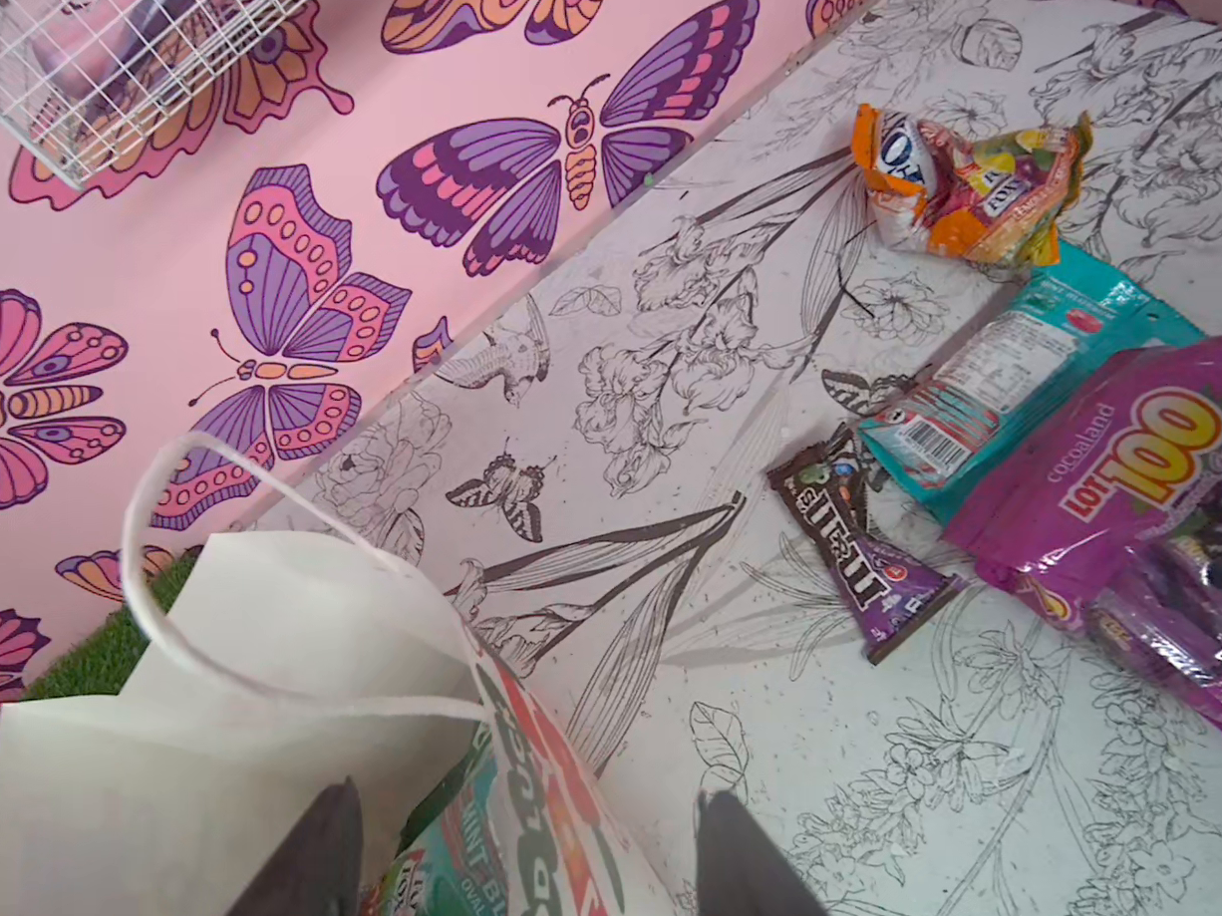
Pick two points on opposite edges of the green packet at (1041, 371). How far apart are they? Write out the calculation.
Actual span: about 16.9 cm
Edges: (906, 491), (1138, 286)
Span in the image = sqrt((1138 - 906)^2 + (491 - 286)^2) = 310 px
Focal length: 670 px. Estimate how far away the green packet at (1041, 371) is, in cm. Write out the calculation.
Depth = focal length * actual span / span in the image = 670 * 16.9 / 310 = 36.5 cm
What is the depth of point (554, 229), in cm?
63.8
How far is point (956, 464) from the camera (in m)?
0.375
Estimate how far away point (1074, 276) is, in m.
0.395
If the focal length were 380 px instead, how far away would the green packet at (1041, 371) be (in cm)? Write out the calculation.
Depth = focal length * actual span / span in the image = 380 * 16.9 / 310 = 20.7 cm
